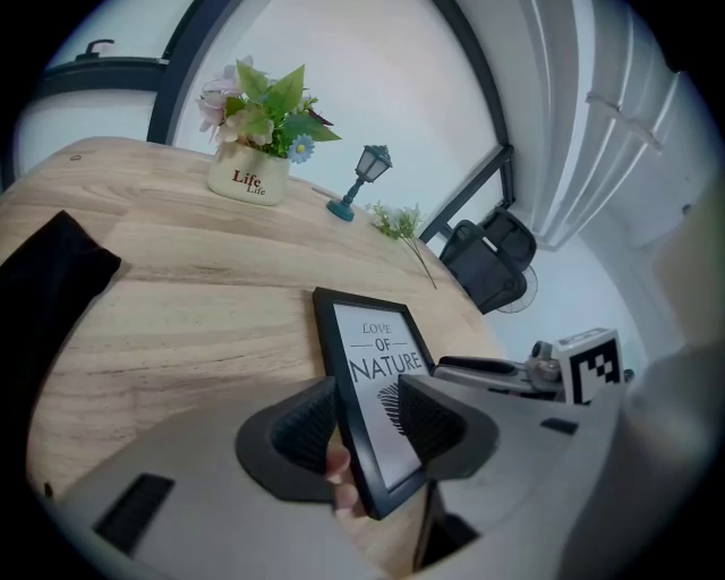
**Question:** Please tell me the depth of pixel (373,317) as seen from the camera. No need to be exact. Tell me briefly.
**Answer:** Roughly 8 inches from the viewpoint.

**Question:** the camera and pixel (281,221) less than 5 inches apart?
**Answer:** No.

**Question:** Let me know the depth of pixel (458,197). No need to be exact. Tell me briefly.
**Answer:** That's 45 inches.

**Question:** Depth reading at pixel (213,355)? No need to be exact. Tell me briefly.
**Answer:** I'd estimate 3 inches.

